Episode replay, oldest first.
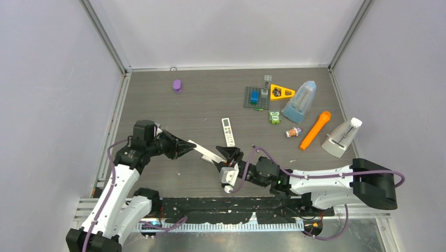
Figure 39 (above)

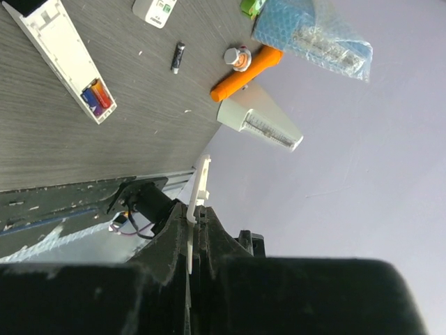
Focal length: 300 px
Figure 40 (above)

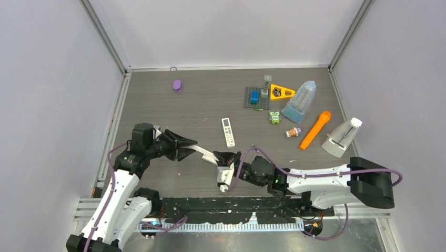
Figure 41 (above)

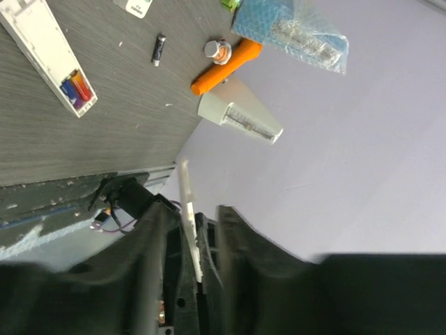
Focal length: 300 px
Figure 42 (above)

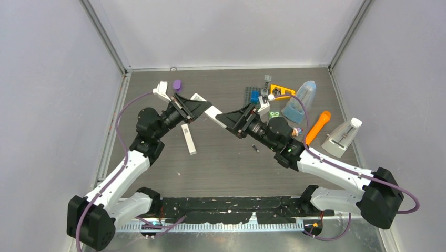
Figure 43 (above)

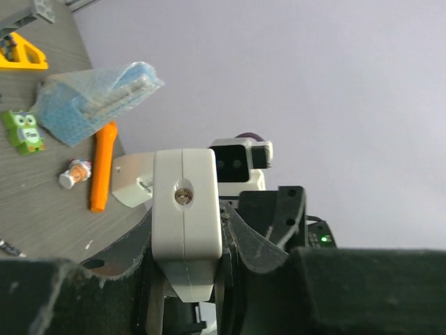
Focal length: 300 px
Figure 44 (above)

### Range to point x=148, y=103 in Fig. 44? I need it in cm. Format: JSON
{"answer_cm": 81.6}

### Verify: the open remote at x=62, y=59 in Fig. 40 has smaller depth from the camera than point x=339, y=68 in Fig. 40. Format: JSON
{"answer": true}

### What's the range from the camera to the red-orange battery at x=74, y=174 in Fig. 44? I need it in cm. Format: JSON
{"answer_cm": 52.3}

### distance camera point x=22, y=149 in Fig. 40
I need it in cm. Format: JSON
{"answer_cm": 27.4}

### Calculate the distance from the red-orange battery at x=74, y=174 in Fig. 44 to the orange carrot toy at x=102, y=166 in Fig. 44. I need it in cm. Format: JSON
{"answer_cm": 9.5}

